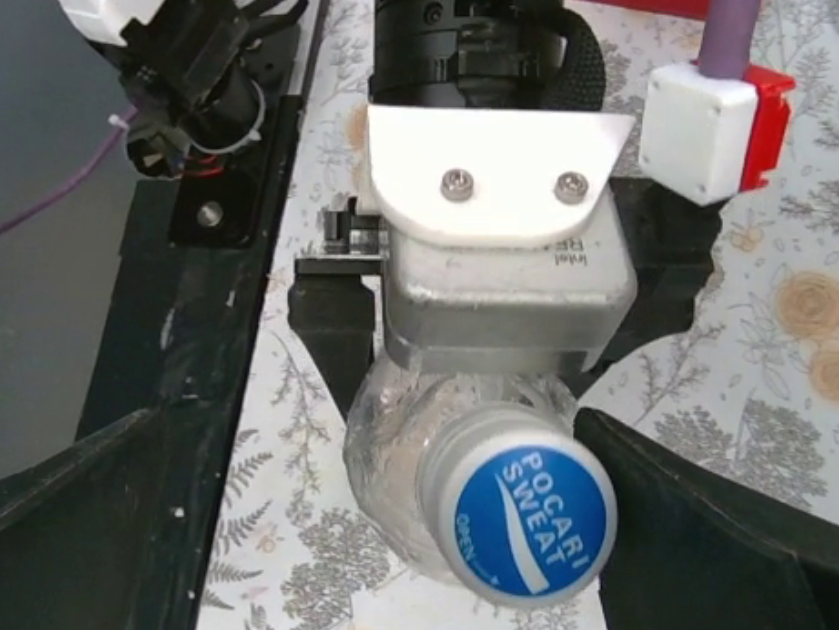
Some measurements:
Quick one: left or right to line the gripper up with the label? right
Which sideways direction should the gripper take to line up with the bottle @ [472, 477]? right
